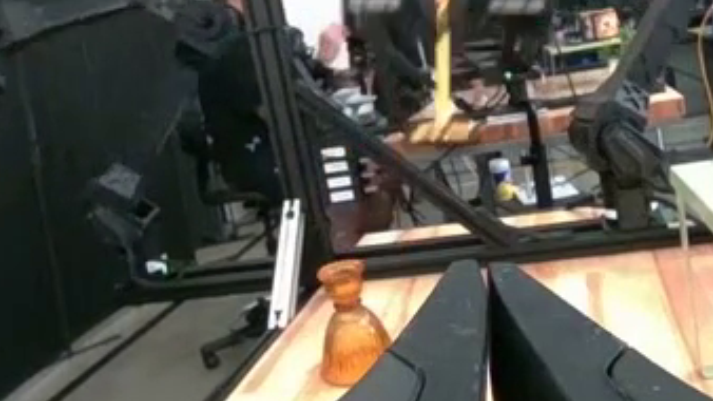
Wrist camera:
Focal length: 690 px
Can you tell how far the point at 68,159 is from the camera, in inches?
122.6 inches

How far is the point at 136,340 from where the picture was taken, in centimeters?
303.7 centimeters

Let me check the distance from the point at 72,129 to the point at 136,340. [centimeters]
96.8 centimeters

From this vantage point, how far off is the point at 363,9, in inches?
25.2 inches

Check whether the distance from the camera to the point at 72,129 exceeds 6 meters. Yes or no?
no

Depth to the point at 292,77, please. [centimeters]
76.1 centimeters

